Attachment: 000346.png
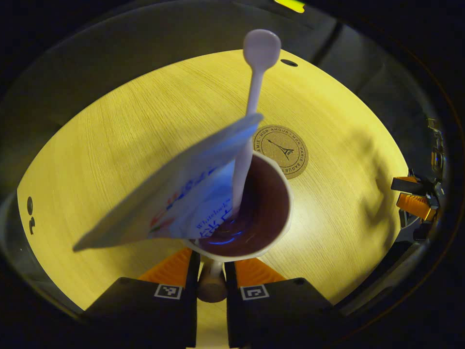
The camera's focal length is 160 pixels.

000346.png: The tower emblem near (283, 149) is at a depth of 0.227 meters.
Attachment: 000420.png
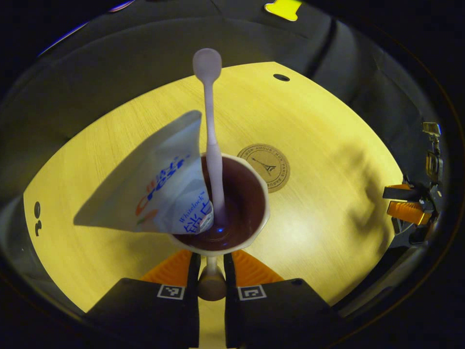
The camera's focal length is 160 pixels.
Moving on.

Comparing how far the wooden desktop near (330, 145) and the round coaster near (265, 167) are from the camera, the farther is the wooden desktop.
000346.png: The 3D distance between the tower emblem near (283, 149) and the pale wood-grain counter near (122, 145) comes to 0.254 meters.
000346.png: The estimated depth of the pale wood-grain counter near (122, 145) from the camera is 0.198 meters.
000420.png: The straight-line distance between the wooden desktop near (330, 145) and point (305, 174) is 0.121 meters.
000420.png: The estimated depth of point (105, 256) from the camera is 0.162 meters.
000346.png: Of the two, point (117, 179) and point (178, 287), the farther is point (117, 179).
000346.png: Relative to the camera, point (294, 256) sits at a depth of 0.181 meters.
